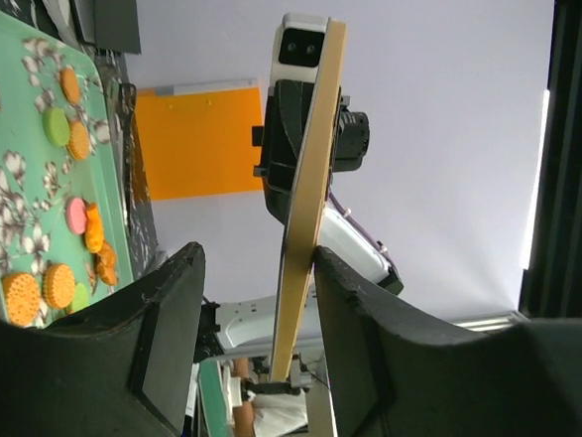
How far is the mint-green tray at column 21, row 179 displaced sideways from the gripper fingers?
[A] left by 237 millimetres
[B] right by 237 millimetres
Answer: [A] left by 237 millimetres
Quick one: lateral offset from the jaws to the orange cookie at column 58, row 277?
[A] left by 217 millimetres
[B] right by 217 millimetres
Answer: [A] left by 217 millimetres
Forward distance along the gripper's axis, fingertips to the orange cookie at column 58, row 277?
[A] 118 millimetres
[B] 206 millimetres
Answer: [A] 118 millimetres
